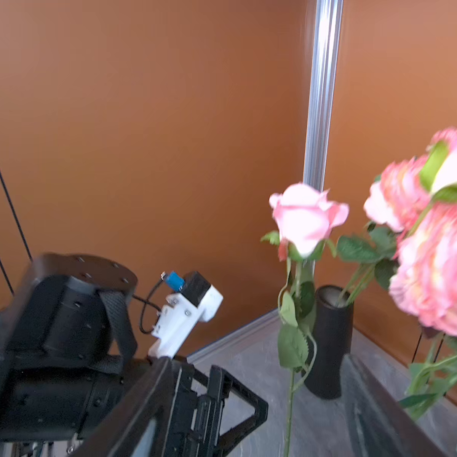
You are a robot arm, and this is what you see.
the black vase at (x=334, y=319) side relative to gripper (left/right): right
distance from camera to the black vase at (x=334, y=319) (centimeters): 46.7
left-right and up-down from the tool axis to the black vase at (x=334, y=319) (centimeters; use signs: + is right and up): [14.0, -26.8]
